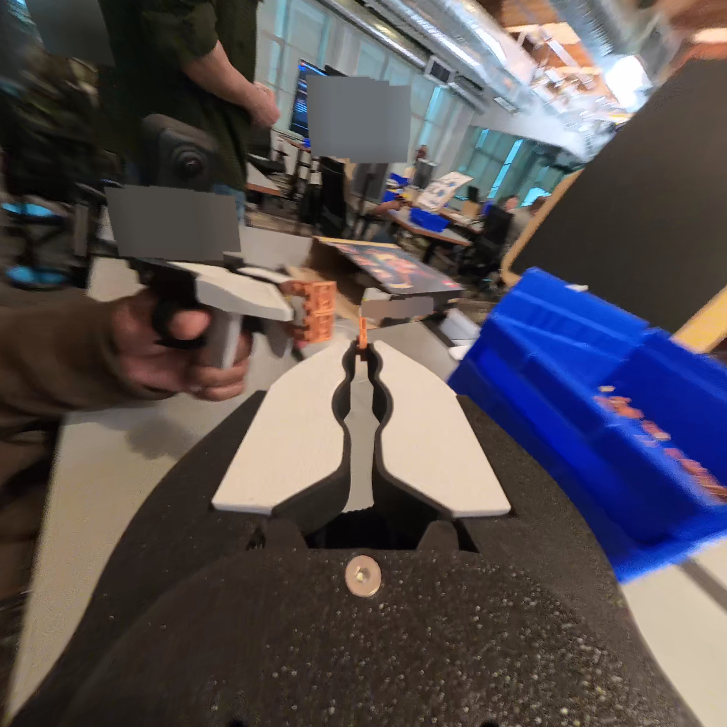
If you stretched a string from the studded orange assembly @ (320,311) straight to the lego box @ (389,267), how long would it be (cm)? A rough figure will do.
55cm

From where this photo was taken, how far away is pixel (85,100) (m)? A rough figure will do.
1.49m

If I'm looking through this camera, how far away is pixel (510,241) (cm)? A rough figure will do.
361cm

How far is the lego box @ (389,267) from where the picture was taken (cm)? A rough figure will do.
67cm

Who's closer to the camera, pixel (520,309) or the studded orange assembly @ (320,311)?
the studded orange assembly @ (320,311)

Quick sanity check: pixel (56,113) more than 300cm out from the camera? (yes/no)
no

